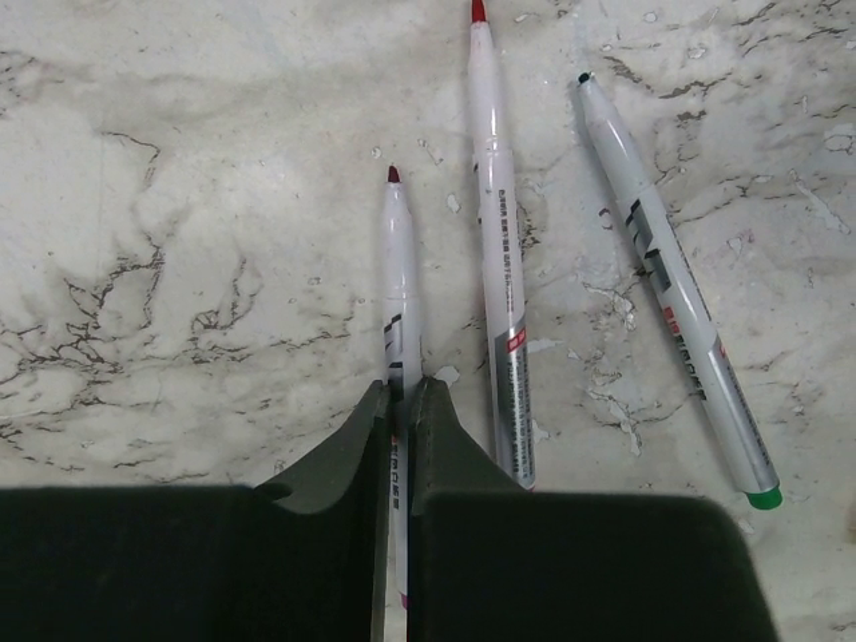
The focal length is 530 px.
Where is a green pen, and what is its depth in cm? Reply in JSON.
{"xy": [669, 294], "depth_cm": 13.4}
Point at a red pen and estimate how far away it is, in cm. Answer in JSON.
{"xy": [492, 241], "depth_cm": 13.1}
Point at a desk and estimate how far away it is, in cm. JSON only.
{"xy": [161, 201], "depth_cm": 14.1}
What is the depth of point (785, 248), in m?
0.138
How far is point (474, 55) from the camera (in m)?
0.124
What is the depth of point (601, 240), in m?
0.140
